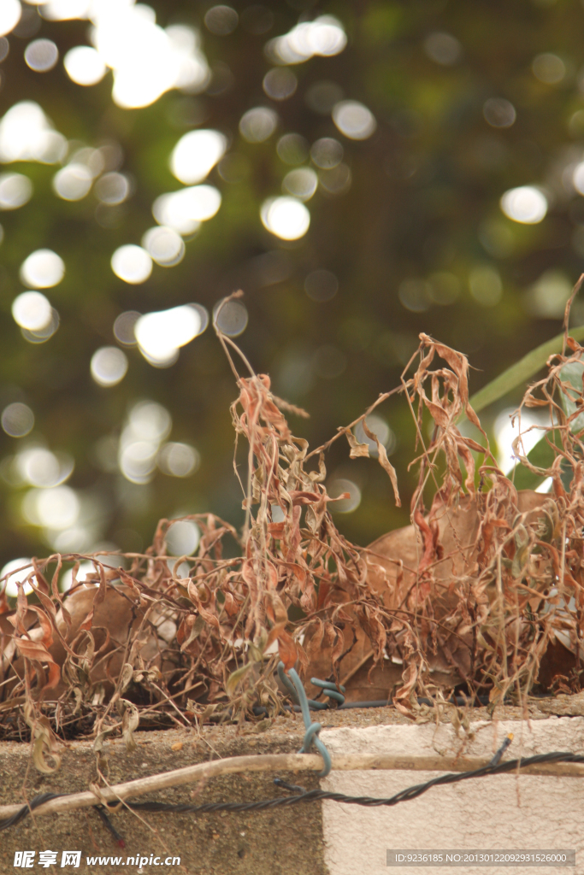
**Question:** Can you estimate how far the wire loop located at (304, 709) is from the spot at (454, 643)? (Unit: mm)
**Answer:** ~130 mm

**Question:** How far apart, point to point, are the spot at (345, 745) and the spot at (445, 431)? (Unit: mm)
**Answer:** ~193 mm

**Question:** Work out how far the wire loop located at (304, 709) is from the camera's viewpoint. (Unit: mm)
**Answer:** ~573 mm

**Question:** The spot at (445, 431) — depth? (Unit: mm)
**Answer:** ~595 mm

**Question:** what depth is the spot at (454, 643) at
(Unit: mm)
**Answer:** ~654 mm

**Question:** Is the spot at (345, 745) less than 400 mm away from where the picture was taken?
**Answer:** no

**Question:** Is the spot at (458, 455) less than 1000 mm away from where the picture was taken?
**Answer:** yes

